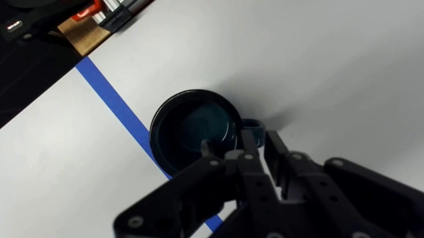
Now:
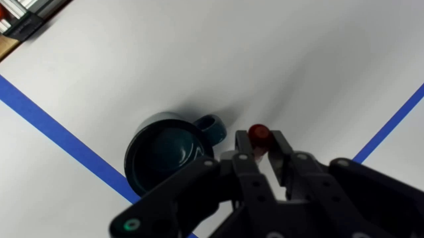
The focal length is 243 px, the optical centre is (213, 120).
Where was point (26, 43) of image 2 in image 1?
[116, 34]
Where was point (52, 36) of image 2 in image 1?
[137, 30]
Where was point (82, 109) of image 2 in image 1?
[154, 100]
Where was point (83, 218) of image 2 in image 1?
hidden
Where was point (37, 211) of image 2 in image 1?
[104, 188]
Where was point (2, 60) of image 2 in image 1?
[94, 49]
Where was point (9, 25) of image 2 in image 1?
[104, 16]
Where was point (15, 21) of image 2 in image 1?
[109, 13]
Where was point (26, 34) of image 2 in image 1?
[117, 26]
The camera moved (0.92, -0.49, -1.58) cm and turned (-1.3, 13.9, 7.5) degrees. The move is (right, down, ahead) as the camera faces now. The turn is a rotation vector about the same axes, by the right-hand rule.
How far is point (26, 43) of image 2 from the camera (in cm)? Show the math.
Same point in image 1: (116, 34)
Lens distortion: small
With the camera's turn undone = (116, 34) rotated by (1.3, -13.9, -7.5) degrees = (24, 34)
Shift in y = 34 - 43 = -9 px, too small to triangulate
Estimated depth: about 29.8 cm
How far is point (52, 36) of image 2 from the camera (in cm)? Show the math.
Same point in image 1: (137, 30)
Lens distortion: small
With the camera's turn undone = (137, 30) rotated by (1.3, -13.9, -7.5) degrees = (51, 28)
Shift in y = 28 - 36 = -8 px, too small to triangulate
Estimated depth: about 30.5 cm
